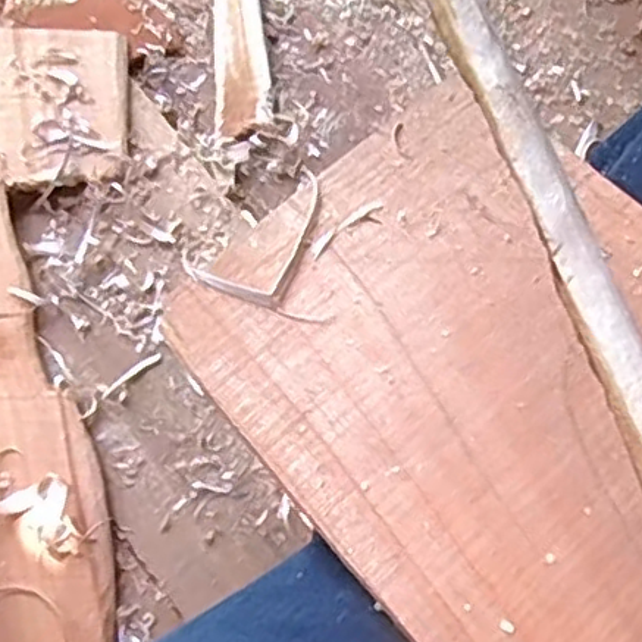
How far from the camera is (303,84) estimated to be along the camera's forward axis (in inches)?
22.35

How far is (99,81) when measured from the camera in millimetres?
551

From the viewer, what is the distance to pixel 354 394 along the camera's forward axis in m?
0.35

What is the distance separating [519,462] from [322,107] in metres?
0.32

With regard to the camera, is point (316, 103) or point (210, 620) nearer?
point (210, 620)

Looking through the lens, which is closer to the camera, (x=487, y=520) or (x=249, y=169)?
(x=487, y=520)

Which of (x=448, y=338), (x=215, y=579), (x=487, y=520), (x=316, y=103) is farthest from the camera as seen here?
(x=316, y=103)

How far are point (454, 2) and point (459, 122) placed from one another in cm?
20.2

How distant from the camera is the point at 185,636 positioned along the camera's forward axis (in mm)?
329

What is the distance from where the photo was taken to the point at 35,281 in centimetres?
53.8

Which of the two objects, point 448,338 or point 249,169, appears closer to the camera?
point 448,338

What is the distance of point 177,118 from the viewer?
0.57 m

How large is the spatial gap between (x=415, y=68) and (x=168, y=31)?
0.17m

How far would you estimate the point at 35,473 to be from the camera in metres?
0.51

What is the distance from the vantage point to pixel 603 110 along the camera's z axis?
55.1 cm

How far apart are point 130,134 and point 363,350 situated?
28.7 cm

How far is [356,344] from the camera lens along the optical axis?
0.36 m

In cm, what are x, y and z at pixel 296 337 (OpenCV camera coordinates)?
(-1.1, 0.7, 36.2)

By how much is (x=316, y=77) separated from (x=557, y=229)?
40.3 centimetres

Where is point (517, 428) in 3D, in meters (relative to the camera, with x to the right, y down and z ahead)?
(0.079, 0.043, 0.334)

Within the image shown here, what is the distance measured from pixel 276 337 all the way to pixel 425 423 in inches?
2.93

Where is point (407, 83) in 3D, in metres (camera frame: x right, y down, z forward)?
(0.059, -0.162, 0.567)

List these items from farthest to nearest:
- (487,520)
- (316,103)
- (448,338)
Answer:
(316,103) > (448,338) > (487,520)
